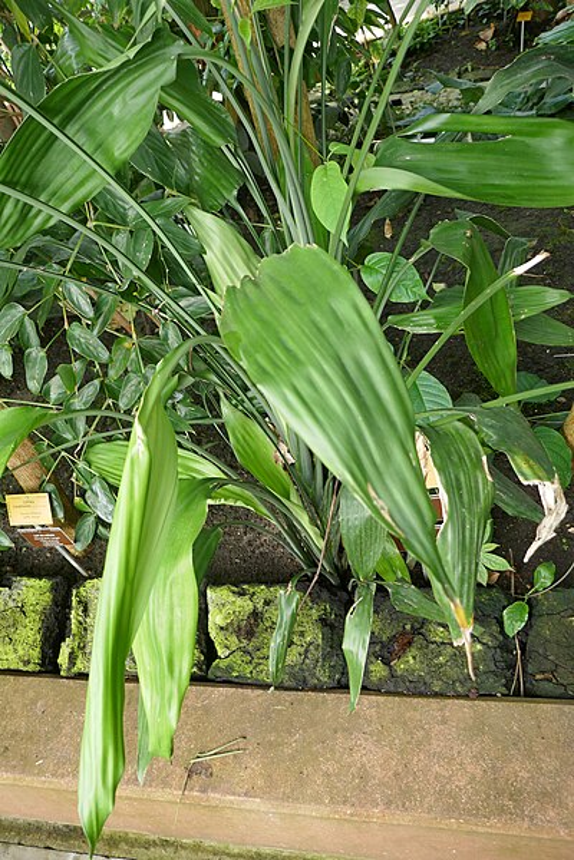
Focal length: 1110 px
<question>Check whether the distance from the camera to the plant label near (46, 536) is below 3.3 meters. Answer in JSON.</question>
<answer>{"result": true}</answer>
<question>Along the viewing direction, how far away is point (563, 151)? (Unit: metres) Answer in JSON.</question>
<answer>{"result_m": 1.2}</answer>
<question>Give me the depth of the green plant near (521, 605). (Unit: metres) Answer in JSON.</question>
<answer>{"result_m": 1.6}</answer>
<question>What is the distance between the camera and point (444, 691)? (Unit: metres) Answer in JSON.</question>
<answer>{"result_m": 1.6}</answer>
